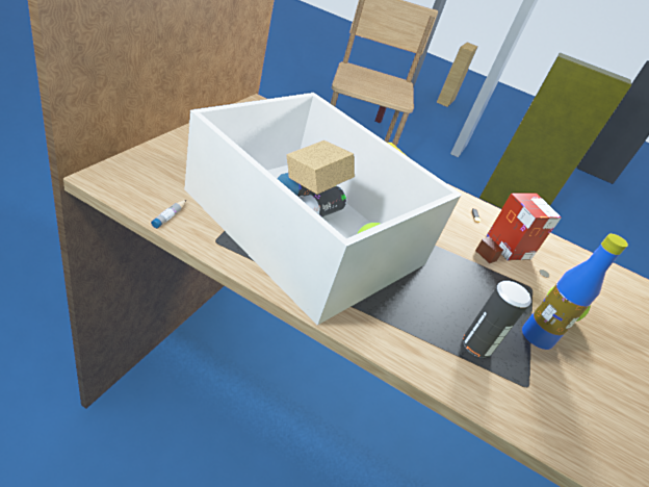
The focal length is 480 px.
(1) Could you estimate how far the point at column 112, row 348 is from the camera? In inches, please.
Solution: 52.6 inches
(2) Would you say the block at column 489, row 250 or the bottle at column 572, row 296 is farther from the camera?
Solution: the block
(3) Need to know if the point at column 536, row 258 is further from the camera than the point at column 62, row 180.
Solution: yes
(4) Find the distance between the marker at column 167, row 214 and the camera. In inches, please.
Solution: 33.8 inches
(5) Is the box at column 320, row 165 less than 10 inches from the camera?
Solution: no
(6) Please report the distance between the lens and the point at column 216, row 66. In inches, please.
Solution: 45.1 inches
